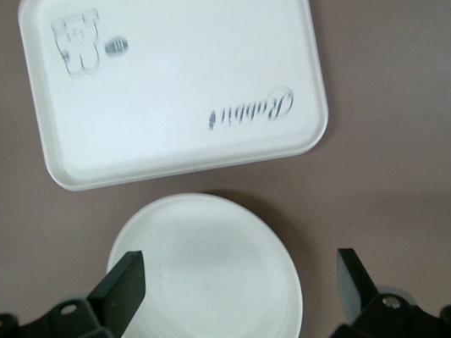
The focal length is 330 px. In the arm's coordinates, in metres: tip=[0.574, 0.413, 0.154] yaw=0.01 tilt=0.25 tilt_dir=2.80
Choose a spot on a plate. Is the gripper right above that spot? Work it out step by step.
Plate: pixel (206, 270)
Spot straight below the gripper: (287, 193)
Gap right in the picture ≈ -0.082 m
Gap up in the picture ≈ -0.080 m
Picture right, in the arm's axes = (cos(yaw), sin(yaw)) = (cos(0.01), sin(0.01)) = (1.000, 0.010)
Picture up, in the arm's axes = (-sin(yaw), cos(yaw)) = (-0.010, 1.000)
Move = gap right * picture right + gap up * picture up = -0.082 * (1.000, 0.010) + (-0.080) * (-0.010, 1.000) = (-0.081, -0.081) m
Goal = tip + move = (0.574, 0.413) + (-0.081, -0.081) = (0.493, 0.332) m
Distance to move = sqrt((-0.081)^2 + (-0.081)^2) = 0.115 m
Lined up (within 0.02 m)? 0.115 >= 0.02, so no
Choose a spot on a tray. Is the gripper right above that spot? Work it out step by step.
Tray: pixel (176, 58)
Spot straight below the gripper: (287, 193)
Gap right in the picture ≈ -0.109 m
Gap up in the picture ≈ 0.133 m
Picture right, in the arm's axes = (cos(yaw), sin(yaw)) = (cos(0.01), sin(0.01)) = (1.000, 0.010)
Picture up, in the arm's axes = (-sin(yaw), cos(yaw)) = (-0.010, 1.000)
Move = gap right * picture right + gap up * picture up = -0.109 * (1.000, 0.010) + 0.133 * (-0.010, 1.000) = (-0.110, 0.132) m
Goal = tip + move = (0.574, 0.413) + (-0.110, 0.132) = (0.464, 0.545) m
Distance to move = sqrt((-0.110)^2 + 0.132^2) = 0.172 m
Lined up (within 0.02 m)? 0.172 >= 0.02, so no
